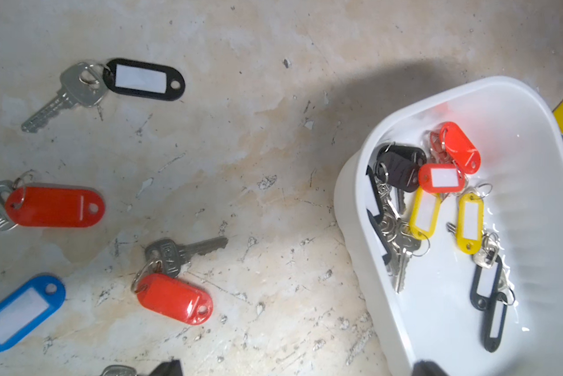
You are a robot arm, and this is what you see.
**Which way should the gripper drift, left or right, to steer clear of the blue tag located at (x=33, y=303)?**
right

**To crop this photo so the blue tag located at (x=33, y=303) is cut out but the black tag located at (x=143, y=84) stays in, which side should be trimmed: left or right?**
left

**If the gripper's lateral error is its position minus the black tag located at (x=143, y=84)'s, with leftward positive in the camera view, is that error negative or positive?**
negative

